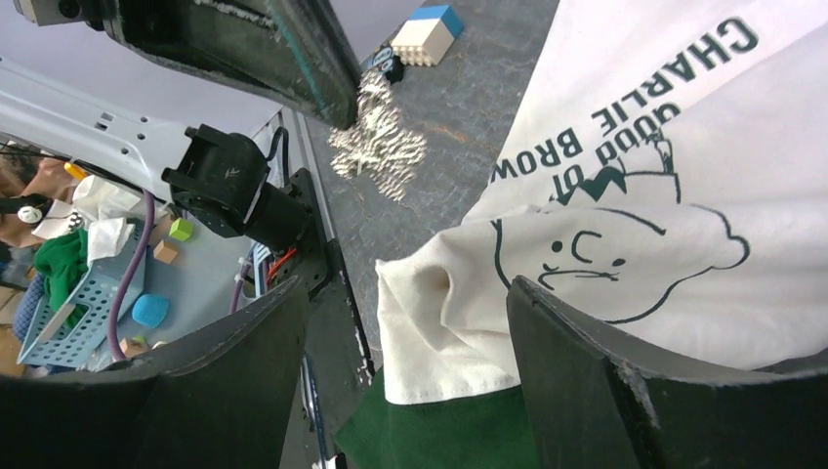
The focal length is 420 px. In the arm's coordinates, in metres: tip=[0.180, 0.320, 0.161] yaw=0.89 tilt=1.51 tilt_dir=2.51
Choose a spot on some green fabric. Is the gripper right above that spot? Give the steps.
Green fabric: pixel (470, 432)
Where the gripper would land: (476, 330)
Offset right in the image: about -0.022 m
Offset up in the image: about -0.035 m
Image right, in the arm's axes = (cos(yaw), sin(yaw)) = (cos(0.89), sin(0.89)) = (0.629, 0.777)
Image up, in the arm's axes = (-sin(yaw), cos(yaw)) = (-0.777, 0.629)
Move = offset right * image right + offset up * image up = -0.022 * (0.629, 0.777) + (-0.035) * (-0.777, 0.629) = (0.013, -0.039) m
Target = tip + move = (0.180, 0.320) + (0.013, -0.039) = (0.193, 0.281) m
Distance to move = sqrt(0.013^2 + (-0.039)^2) = 0.041 m
Lined up (within 0.02 m)? 0.041 >= 0.02, so no
